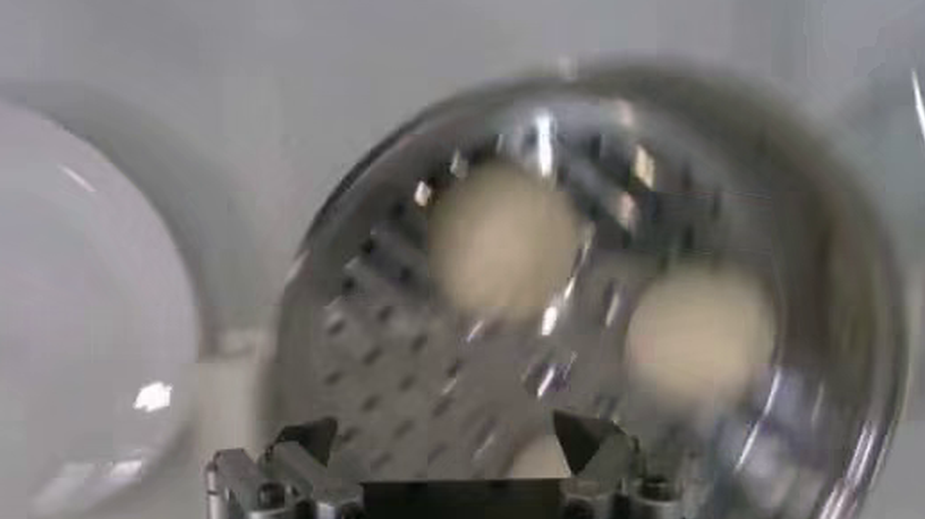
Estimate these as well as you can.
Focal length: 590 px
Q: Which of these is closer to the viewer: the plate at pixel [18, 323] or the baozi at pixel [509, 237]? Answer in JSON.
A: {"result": "baozi"}
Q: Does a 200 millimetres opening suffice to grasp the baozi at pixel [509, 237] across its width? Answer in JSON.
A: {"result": true}
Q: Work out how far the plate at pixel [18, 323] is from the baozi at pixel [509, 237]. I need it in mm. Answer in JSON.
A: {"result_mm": 377}
